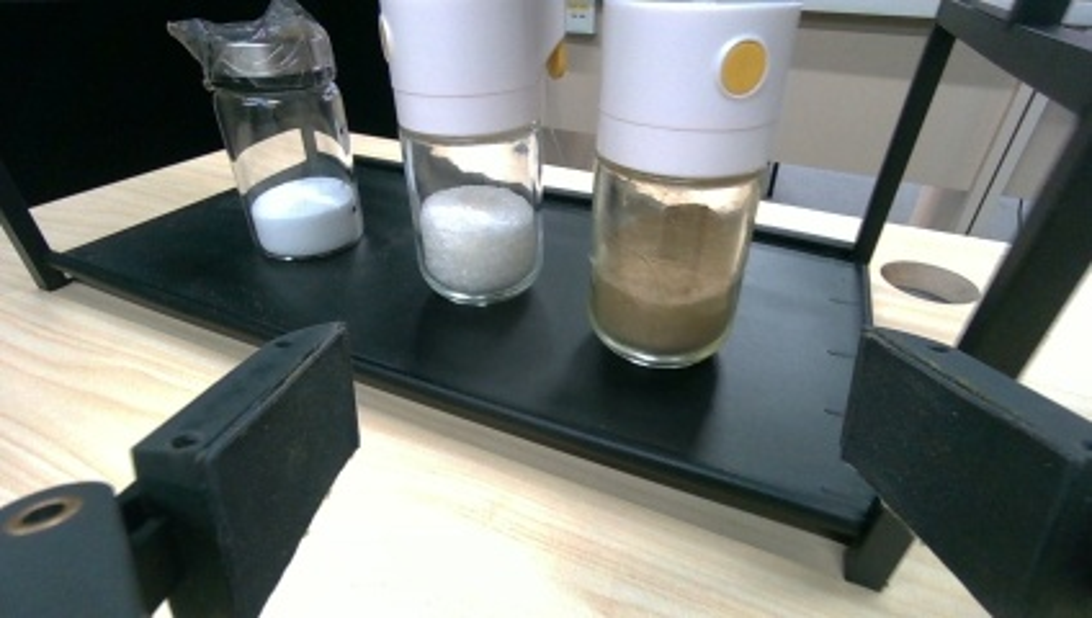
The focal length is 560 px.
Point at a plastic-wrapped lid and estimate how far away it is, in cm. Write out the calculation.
Position in the image: (271, 57)
Endpoints: (202, 62), (325, 36)
Size in the image = sqrt((325 - 202)^2 + (62 - 36)^2) = 126 px
True size ≈ 5.6 cm
Distance from the camera = focal length * true size / size in the image = 560 * 5.6 / 126 = 24.9 cm
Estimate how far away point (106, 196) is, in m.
0.393
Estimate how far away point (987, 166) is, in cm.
126.2
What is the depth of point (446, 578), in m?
0.161
